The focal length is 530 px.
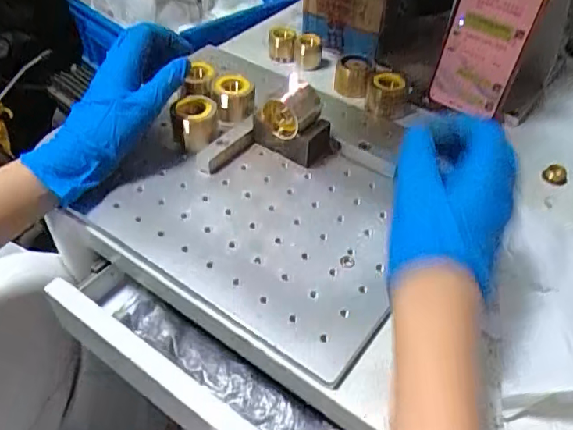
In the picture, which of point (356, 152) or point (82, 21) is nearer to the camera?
point (356, 152)

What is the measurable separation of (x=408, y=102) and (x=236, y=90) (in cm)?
18.7

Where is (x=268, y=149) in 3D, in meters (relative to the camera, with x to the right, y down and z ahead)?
(-0.016, -0.059, 0.478)

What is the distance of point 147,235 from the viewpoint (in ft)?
1.32

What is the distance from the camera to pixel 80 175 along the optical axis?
16.52 inches

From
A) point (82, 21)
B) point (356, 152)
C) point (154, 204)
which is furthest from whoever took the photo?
point (82, 21)

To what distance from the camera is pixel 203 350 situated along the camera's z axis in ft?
1.35

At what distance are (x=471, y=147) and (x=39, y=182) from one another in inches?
12.18

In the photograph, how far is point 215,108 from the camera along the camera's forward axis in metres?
0.47

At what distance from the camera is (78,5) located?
3.005 ft

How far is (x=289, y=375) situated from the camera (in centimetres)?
34.5

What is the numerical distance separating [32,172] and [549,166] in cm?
44.1

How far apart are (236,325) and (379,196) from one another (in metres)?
0.17

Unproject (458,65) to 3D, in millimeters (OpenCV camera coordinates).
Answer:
(175, -152, 541)

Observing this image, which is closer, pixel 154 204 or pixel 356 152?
pixel 154 204

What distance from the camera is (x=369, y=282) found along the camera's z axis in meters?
0.39

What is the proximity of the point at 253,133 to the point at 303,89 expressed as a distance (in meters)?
0.06

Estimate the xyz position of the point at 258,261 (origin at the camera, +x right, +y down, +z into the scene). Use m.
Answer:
(-0.020, 0.034, 0.392)

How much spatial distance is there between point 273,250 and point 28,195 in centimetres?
20.0

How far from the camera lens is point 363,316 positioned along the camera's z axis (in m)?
0.36

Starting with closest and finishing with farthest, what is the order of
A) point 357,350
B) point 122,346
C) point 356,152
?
point 357,350
point 122,346
point 356,152

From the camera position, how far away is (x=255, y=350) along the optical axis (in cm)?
35.5
